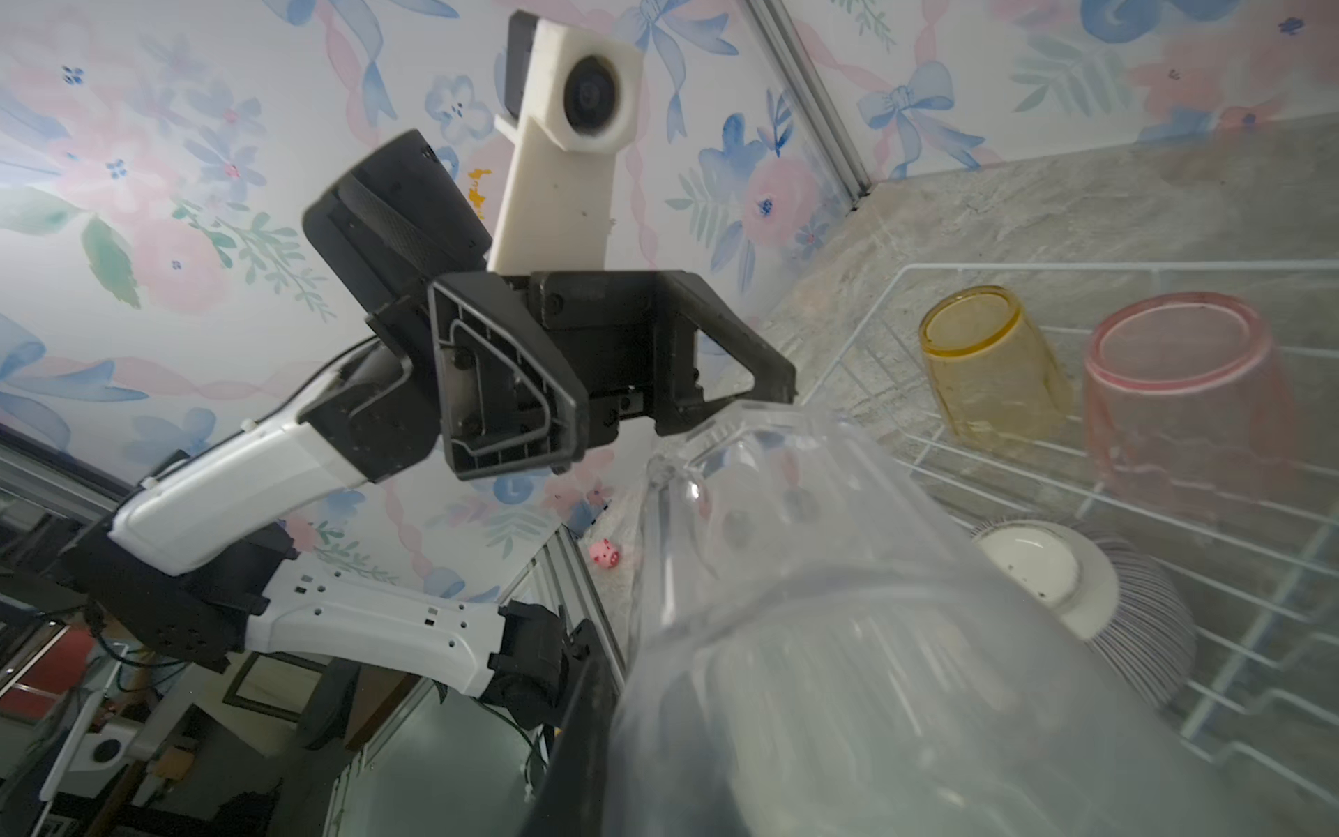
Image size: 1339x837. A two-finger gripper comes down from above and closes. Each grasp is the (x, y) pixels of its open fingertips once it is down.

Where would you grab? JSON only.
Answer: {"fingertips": [[914, 381], [1058, 324]]}

